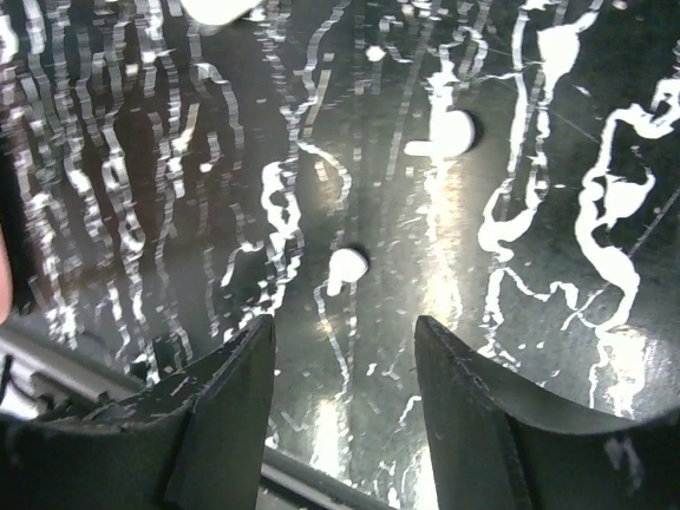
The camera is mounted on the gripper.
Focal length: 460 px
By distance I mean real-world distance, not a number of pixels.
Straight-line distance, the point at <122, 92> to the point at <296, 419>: 259 millimetres.
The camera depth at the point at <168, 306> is 361 millimetres.
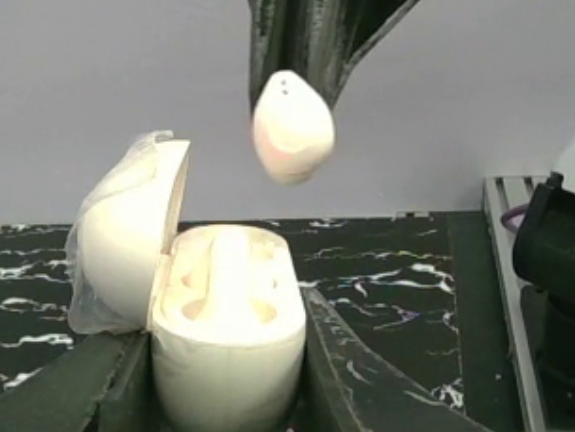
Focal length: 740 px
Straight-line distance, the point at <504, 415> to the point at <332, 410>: 480 millimetres.
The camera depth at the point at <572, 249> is 473 millimetres.
